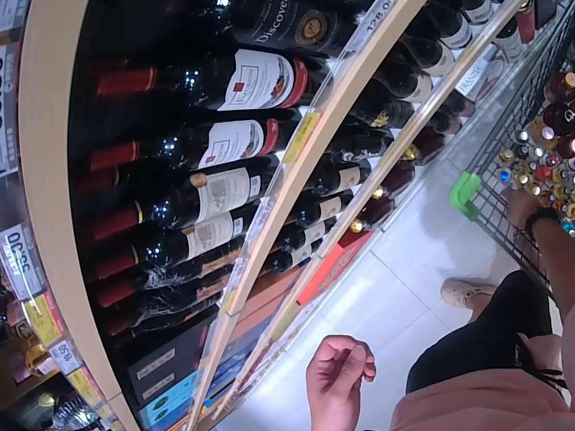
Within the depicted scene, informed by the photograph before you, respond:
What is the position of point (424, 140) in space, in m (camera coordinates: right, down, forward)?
(0.431, -0.257, 0.958)

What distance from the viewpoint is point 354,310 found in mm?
1773

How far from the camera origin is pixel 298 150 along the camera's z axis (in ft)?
1.57

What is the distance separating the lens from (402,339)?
156.5 cm

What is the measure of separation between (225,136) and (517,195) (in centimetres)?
54.3

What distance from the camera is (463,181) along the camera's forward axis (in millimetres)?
485

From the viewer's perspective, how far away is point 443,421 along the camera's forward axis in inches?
9.84

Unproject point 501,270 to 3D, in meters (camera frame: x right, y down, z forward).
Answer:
(0.935, 0.224, 1.170)

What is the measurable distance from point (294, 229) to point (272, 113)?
16.13 inches

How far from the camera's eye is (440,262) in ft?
4.37

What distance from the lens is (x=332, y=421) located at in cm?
29.6

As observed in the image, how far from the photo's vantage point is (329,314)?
6.260 feet

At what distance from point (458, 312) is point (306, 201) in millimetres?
955

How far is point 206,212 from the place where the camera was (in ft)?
1.41

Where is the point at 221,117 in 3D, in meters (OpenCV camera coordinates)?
(-0.084, -0.120, 0.377)
